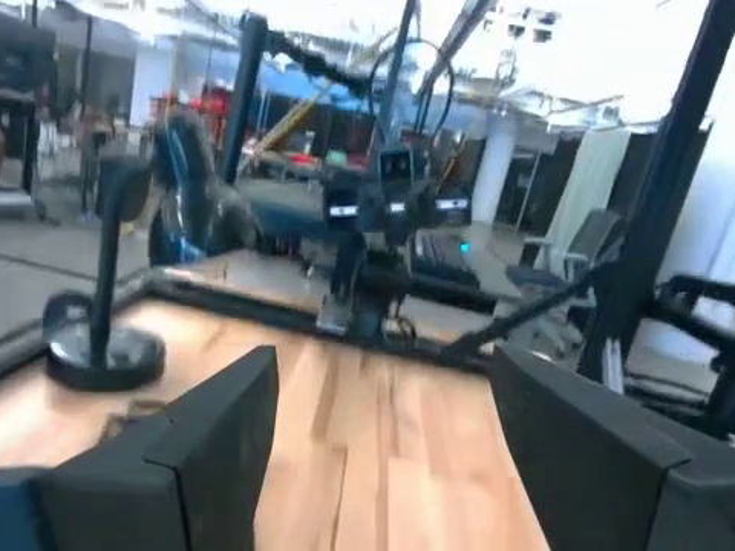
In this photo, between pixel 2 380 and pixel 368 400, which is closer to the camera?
pixel 2 380

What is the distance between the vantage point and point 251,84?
3.465 ft

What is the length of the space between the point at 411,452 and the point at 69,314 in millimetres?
455

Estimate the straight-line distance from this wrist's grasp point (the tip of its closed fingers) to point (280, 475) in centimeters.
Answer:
39.1

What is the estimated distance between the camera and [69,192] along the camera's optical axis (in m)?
3.79

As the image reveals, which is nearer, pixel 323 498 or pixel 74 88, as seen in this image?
pixel 323 498

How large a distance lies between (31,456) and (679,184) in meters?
0.81

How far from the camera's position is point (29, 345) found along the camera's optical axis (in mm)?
520

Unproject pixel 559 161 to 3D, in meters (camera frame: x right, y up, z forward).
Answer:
(1.563, 0.930, 4.130)

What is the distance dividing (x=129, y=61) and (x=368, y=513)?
4308mm

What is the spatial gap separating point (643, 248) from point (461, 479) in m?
0.43

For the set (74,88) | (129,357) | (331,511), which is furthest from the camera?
(74,88)

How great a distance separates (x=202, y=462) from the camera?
0.205 feet

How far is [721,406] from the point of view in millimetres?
765

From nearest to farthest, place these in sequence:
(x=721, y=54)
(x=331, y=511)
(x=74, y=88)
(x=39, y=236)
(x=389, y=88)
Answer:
(x=331, y=511) < (x=721, y=54) < (x=389, y=88) < (x=39, y=236) < (x=74, y=88)

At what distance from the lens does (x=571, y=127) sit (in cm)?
417.4

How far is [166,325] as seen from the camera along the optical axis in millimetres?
681

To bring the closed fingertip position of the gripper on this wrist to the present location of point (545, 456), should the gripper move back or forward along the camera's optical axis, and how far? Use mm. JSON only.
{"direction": "back", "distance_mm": 25}

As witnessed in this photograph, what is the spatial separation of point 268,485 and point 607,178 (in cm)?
347.7

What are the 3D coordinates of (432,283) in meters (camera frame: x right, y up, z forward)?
(0.131, -0.017, 1.019)

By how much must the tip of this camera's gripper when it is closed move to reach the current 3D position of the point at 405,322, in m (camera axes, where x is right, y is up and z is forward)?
(0.055, -0.054, 0.685)

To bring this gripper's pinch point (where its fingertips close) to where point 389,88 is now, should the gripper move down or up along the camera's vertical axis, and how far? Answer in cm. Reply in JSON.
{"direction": "up", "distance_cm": 43.3}

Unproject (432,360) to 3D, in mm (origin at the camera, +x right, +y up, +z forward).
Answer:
(98, -130, 762)

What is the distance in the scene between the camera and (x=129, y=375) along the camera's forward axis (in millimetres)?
514

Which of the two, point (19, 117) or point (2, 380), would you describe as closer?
point (2, 380)

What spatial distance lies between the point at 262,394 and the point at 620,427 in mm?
57

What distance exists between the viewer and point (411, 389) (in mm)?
668
